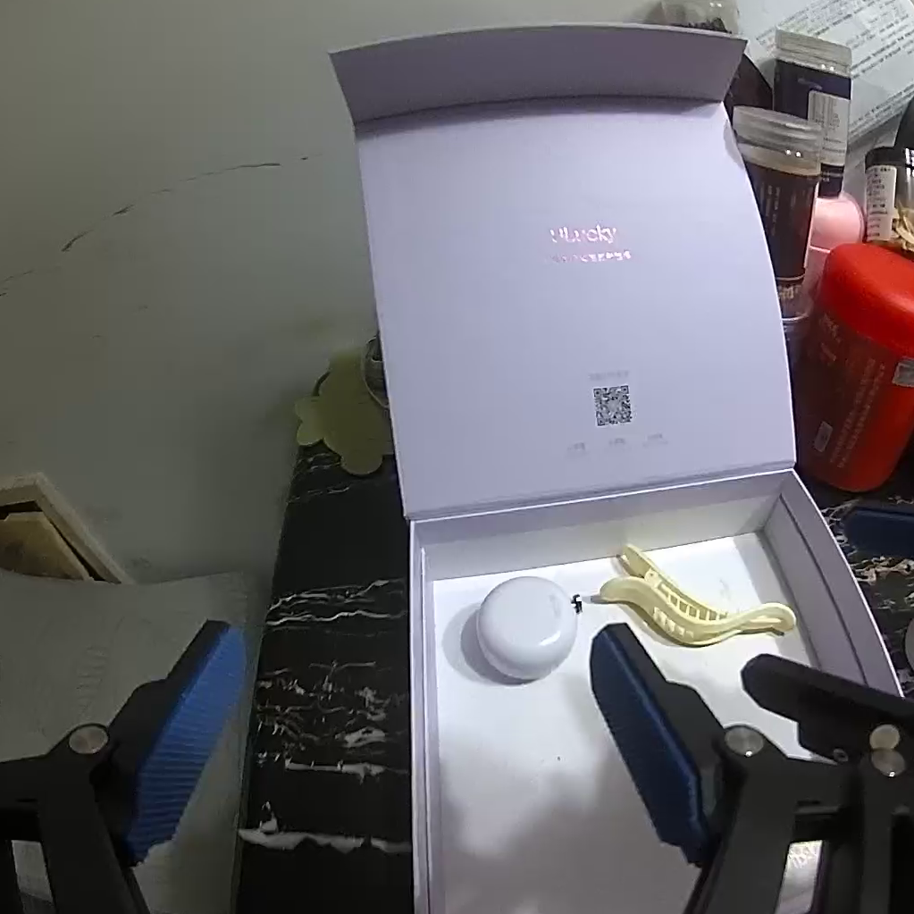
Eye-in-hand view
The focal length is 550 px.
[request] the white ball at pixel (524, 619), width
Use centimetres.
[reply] Approx. 4.9cm.
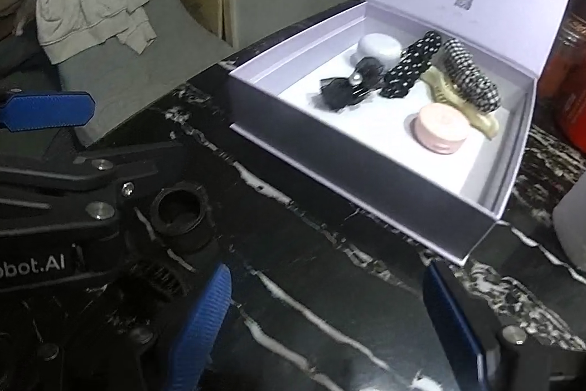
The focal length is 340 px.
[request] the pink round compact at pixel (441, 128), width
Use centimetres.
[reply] Approx. 4.8cm.
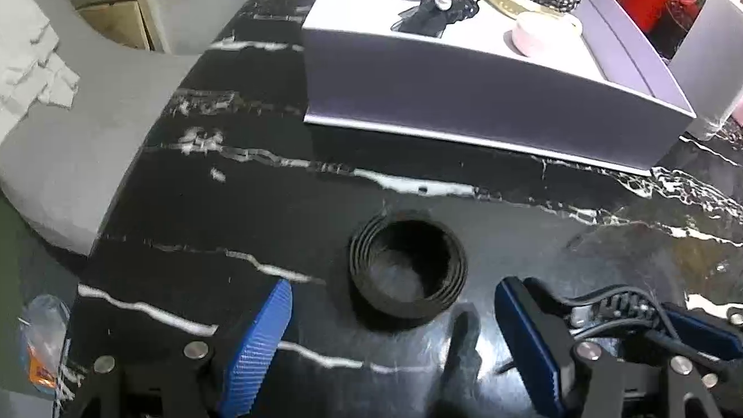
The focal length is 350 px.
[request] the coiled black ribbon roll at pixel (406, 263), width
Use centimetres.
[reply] Approx. 4.6cm.
